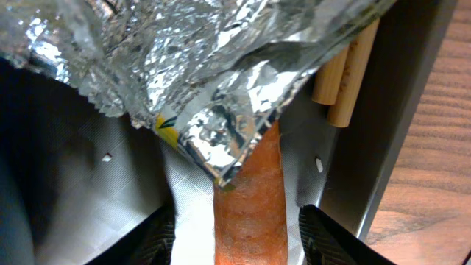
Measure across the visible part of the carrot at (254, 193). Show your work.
Real size ≈ 2.2 cm
Endpoints: (214, 194), (283, 193)
Apparent size = √((283 − 214)² + (194 − 193)²) = 69 px
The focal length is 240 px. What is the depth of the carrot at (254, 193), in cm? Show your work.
Distance = focal length × real size ÷ apparent size = 240 × 2.2 ÷ 69 = 7.7 cm
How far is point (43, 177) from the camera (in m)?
0.08
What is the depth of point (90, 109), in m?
0.08
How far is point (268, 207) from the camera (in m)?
0.07
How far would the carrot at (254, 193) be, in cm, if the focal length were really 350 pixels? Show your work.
Distance = focal length × real size ÷ apparent size = 350 × 2.2 ÷ 69 = 11.2 cm
